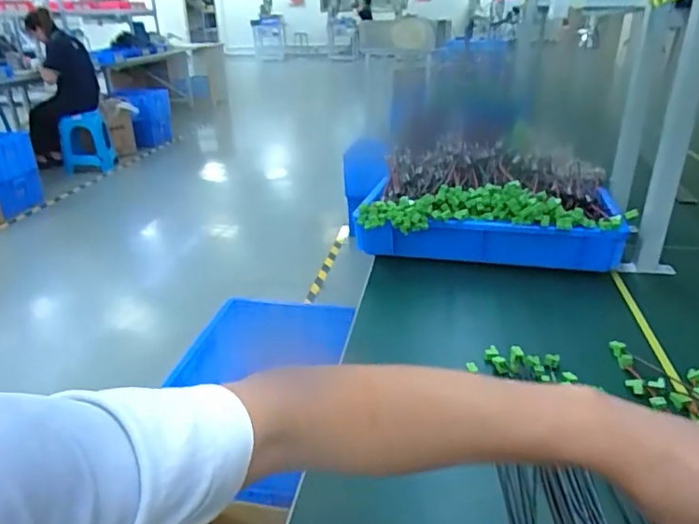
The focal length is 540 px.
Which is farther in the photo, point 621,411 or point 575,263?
point 575,263

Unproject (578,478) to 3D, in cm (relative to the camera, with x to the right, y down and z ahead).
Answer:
(20.9, 19.9, 48.3)

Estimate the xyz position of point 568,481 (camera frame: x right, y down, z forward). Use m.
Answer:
(0.199, 0.199, 0.479)

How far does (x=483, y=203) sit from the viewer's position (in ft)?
2.930

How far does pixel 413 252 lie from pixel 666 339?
0.432 m

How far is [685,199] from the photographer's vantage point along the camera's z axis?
1.201 metres

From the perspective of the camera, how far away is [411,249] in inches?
36.66

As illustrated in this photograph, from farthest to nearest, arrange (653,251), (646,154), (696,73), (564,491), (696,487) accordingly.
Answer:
1. (646,154)
2. (653,251)
3. (696,73)
4. (564,491)
5. (696,487)

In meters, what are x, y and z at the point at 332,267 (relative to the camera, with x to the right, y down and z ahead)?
(-0.084, 0.033, 2.783)

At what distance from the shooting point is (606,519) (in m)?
0.452

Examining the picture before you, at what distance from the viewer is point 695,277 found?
881 mm

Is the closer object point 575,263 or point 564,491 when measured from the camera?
point 564,491

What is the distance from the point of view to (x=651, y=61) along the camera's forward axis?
0.966 metres

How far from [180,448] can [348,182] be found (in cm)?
249.7

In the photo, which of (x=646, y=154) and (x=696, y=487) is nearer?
(x=696, y=487)

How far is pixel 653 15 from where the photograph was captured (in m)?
0.905

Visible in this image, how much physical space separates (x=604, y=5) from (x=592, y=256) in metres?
1.007

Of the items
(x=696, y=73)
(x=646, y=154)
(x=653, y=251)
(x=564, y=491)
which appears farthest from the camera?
(x=646, y=154)

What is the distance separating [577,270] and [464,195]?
0.739 ft

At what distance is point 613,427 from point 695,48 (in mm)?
658

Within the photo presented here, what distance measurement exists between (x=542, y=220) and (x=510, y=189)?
0.069 metres

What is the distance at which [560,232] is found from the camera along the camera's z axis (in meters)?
0.844

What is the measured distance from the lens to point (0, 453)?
0.681 feet
